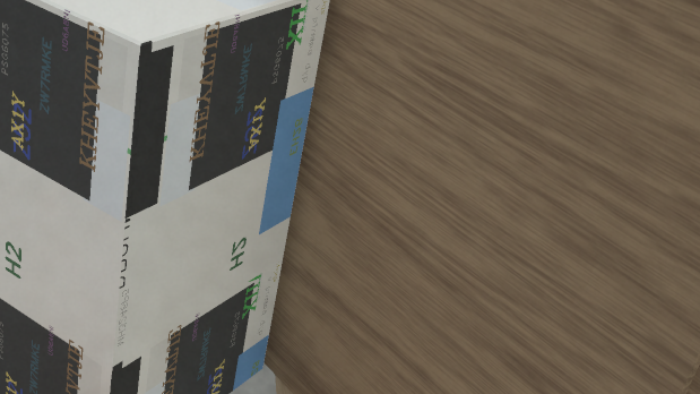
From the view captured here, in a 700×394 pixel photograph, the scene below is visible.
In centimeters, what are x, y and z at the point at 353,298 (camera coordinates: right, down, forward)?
(0.1, 3.7, 36.4)

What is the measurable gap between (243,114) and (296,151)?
0.045 meters

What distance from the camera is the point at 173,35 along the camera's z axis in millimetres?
274

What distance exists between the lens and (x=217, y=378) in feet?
1.260

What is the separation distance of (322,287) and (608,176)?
0.141 meters

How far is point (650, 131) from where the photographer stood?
0.256 metres

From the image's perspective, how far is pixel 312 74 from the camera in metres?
0.349

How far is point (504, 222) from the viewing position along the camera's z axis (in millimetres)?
300

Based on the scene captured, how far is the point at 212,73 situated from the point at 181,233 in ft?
0.182

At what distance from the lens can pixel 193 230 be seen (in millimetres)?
325

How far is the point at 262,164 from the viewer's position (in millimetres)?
346

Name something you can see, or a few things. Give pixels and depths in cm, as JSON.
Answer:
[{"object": "box", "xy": [135, 185], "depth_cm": 28.7}]

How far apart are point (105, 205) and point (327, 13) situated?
0.104 m

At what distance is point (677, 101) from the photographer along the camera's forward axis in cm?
24.8

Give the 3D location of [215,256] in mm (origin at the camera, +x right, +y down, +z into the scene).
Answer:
(-47, 21, 344)
